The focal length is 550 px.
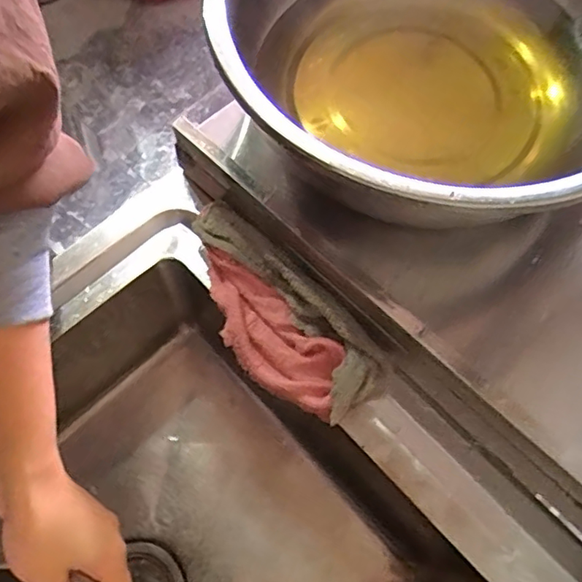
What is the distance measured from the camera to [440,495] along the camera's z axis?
46.8cm

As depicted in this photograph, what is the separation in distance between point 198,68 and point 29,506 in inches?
57.39

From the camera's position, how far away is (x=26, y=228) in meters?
0.297

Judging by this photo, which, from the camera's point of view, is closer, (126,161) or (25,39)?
(25,39)

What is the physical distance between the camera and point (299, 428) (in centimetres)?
65.2

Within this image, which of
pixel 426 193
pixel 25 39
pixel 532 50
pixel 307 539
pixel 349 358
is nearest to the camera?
pixel 25 39

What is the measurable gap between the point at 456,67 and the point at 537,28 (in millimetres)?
75

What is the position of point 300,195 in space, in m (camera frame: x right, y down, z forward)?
(0.007, -0.088, 0.508)

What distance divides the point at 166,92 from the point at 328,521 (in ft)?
4.337

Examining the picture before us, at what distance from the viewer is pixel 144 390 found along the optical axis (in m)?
0.697

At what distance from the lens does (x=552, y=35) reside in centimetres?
52.3

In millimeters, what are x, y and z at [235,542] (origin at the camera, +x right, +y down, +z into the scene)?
(-64, 279, 618)

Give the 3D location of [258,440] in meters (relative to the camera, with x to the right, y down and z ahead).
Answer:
(-0.040, 0.177, 0.658)

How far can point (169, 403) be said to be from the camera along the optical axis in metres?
0.684

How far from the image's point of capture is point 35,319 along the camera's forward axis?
0.320 metres

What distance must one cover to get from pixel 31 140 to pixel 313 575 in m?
0.532

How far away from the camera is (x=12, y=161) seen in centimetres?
26.8

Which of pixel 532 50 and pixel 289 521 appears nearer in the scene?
pixel 532 50

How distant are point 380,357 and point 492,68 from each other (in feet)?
1.001

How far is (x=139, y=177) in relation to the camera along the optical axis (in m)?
1.445

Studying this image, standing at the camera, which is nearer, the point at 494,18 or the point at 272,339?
the point at 272,339

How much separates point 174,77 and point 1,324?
4.673 ft

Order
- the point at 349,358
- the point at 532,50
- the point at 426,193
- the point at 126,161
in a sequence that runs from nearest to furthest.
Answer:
the point at 426,193, the point at 349,358, the point at 532,50, the point at 126,161
